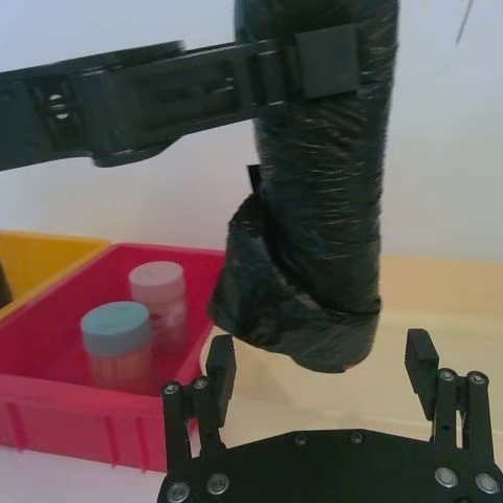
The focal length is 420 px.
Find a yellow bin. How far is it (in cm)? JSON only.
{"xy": [36, 261], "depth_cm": 50.8}
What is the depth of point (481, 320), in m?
0.489
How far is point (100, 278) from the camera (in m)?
0.453
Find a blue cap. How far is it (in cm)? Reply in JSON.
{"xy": [115, 329], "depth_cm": 30.9}
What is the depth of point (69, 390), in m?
0.268
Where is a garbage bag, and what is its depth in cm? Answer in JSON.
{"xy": [297, 293], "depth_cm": 16.0}
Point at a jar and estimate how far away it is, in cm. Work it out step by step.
Position in the image: (157, 282)
Edge pixels: (155, 262), (165, 354)
Apparent span = √((165 − 155)² + (354 − 262)²) = 93 px
Real span ≈ 9.1 cm
Depth = focal length × real span ÷ apparent span = 420 × 9.1 ÷ 93 = 41.1 cm
